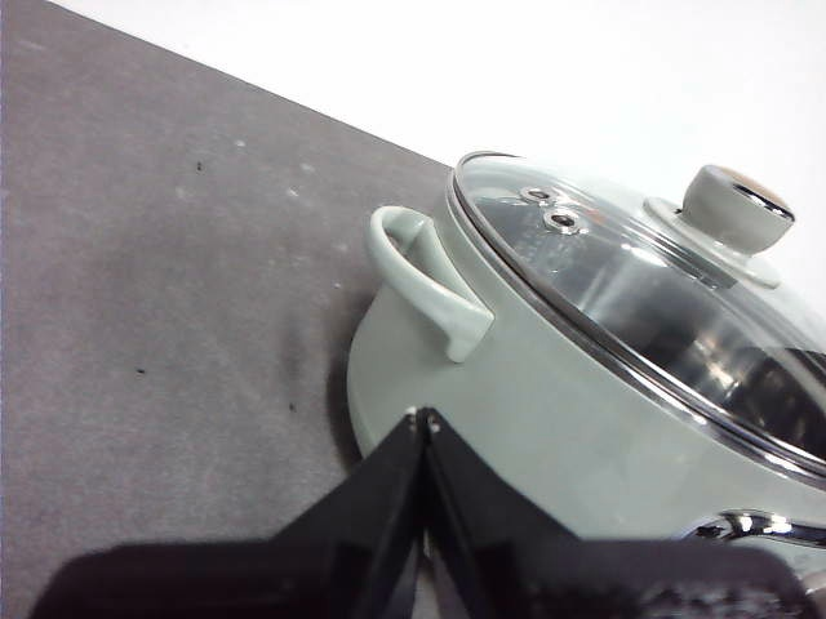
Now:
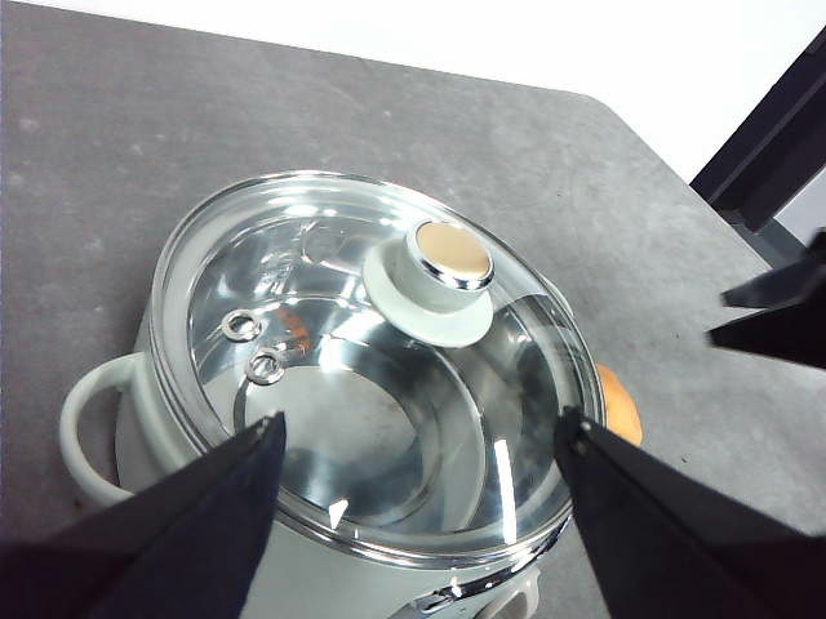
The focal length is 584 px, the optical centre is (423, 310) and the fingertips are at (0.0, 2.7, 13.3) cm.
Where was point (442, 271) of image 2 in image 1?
[752, 191]
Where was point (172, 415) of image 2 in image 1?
[473, 250]
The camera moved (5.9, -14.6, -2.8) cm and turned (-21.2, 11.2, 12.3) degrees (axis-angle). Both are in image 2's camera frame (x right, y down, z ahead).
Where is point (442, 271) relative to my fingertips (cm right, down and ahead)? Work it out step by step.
In image 1: (752, 191)
Lens distortion: small
Corrected for the turn = (752, 191) rotated by (21.2, -11.2, -12.3) degrees = (599, -107)
Shift in y = -107 - 271 = -378 px
Pixels from centre = -107 - 310 = -417 px
Depth = (focal length * move down - pixels from centre * move ahead) / shift = (584 * (-14.6) - (-417) * (-2.8)) / (-378) = (-8526.4 - 1167.6) / (-378) = -9694 / (-378) = 25.6 cm
Right of the camera = (x - centre x) * depth / focal length = (442 - 423) * 25.6 / 584 = 0.8 cm
Down from the camera = (y - centre y) * depth / focal length = (271 - 310) * 25.6 / 584 = -1.7 cm
From the fingertips = (right, down, depth) - fingertips = (0.8, -1.7, 25.6) - (0.0, 2.7, 13.3) = (0.8, -4.4, 12.3) cm
Between the fingers? no
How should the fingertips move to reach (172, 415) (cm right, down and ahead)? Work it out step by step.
In image 1: (473, 250)
Lens distortion: small
Corrected for the turn = (473, 250) rotated by (21.2, -11.2, -12.3) degrees = (316, 14)
Shift in y = 14 - 415 = -401 px
Pixels from centre = 14 - 310 = -296 px
Depth = (focal length * move down - pixels from centre * move ahead) / shift = (584 * (-14.6) - (-296) * (-2.8)) / (-401) = (-8526.4 - 828.8) / (-401) = -9355.2 / (-401) = 23.3 cm
Right of the camera = (x - centre x) * depth / focal length = (172 - 423) * 23.3 / 584 = -10.0 cm
Down from the camera = (y - centre y) * depth / focal length = (415 - 310) * 23.3 / 584 = 4.2 cm
From the fingertips = (right, down, depth) - fingertips = (-10.0, 4.2, 23.3) - (0.0, 2.7, 13.3) = (-10.0, 1.5, 10.0) cm
Between the fingers? no
